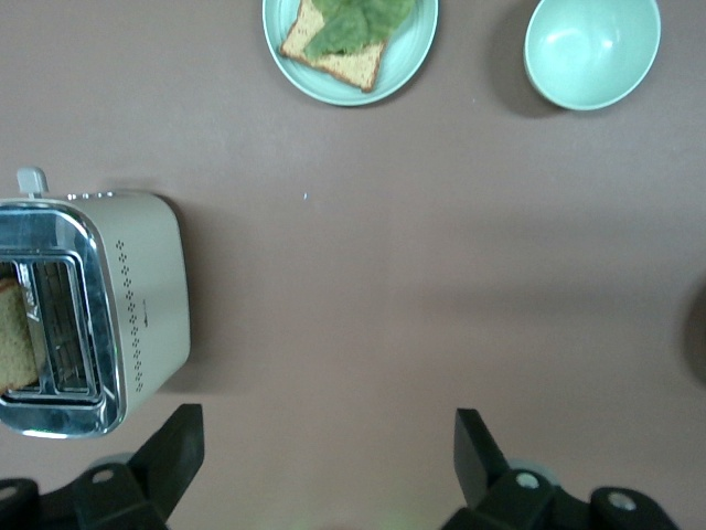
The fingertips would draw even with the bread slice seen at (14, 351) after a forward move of 0.254 meters.
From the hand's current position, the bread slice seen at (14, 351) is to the left.
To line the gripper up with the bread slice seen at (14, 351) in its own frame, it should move 0.330 meters left and 0.042 meters down.
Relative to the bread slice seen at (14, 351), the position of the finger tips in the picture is lower.
